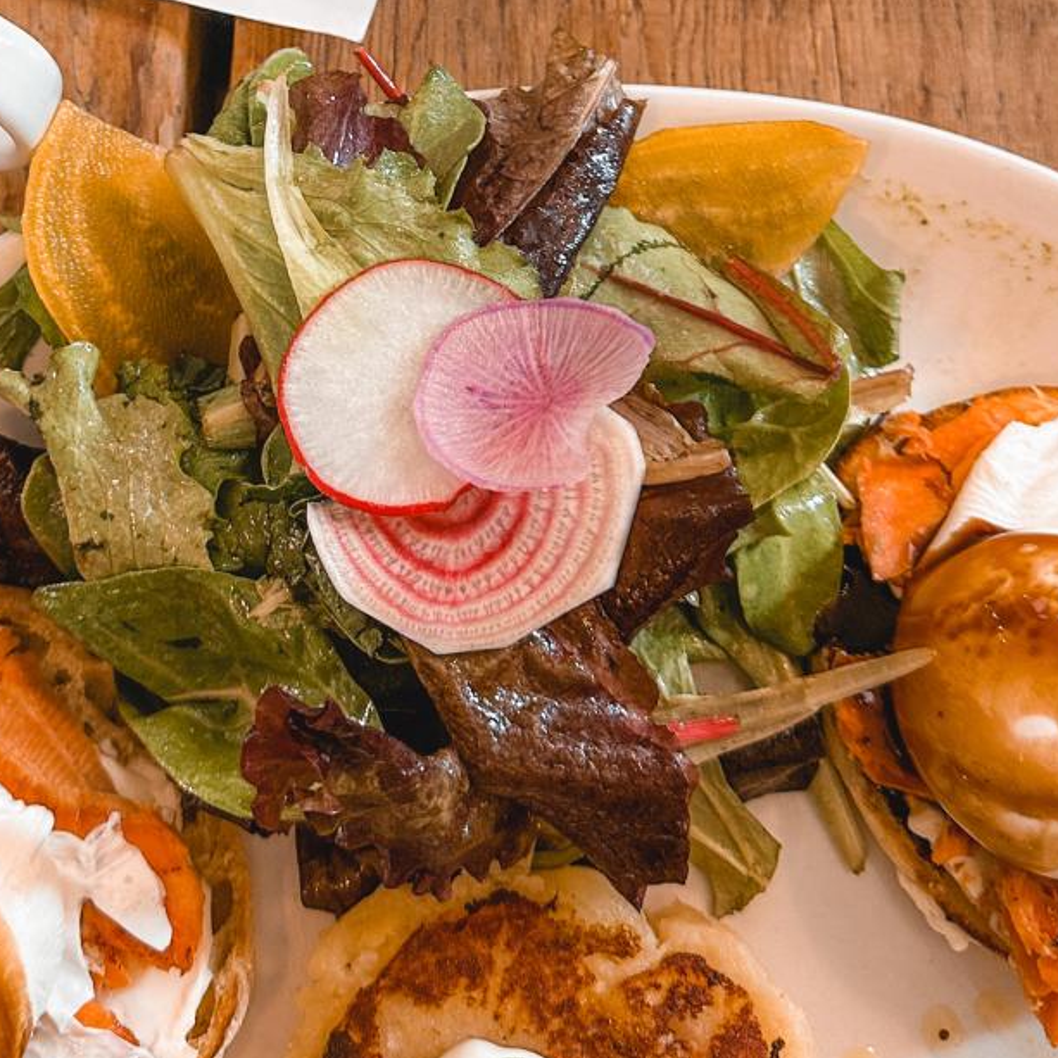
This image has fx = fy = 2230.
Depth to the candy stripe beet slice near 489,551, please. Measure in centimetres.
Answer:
~36 centimetres
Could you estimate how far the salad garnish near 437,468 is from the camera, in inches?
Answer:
~14 inches
